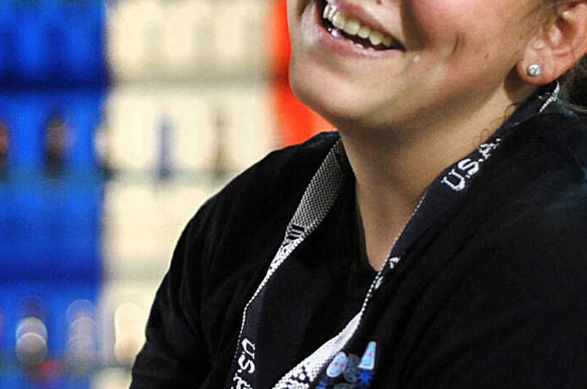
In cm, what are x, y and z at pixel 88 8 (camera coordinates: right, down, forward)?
(-56, -51, 322)

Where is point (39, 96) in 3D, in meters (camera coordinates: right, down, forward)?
(-0.71, -0.27, 3.26)

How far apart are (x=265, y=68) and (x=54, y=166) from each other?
24.1 inches

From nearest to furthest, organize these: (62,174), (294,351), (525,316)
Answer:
(525,316) < (294,351) < (62,174)

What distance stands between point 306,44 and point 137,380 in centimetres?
39

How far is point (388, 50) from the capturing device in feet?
3.04

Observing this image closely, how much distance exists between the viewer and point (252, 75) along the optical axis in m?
3.14

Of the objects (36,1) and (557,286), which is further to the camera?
(36,1)

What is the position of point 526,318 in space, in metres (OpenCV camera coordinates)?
(0.15, 0.08, 0.78)

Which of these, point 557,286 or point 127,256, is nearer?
point 557,286

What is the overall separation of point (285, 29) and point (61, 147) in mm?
679

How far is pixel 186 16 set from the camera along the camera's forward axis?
3.16m

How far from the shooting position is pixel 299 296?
1.01 metres

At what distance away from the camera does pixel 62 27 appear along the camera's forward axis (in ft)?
10.6

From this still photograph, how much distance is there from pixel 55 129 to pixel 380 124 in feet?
7.55

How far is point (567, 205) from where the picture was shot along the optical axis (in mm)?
838

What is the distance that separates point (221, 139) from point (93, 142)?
0.37 m

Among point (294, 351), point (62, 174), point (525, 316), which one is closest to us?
point (525, 316)

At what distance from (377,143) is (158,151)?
89.5 inches

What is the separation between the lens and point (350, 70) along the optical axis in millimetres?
928

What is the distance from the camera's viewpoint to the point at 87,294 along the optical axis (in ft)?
10.8

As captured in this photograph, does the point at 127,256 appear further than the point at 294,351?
Yes

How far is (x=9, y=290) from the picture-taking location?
3.34m
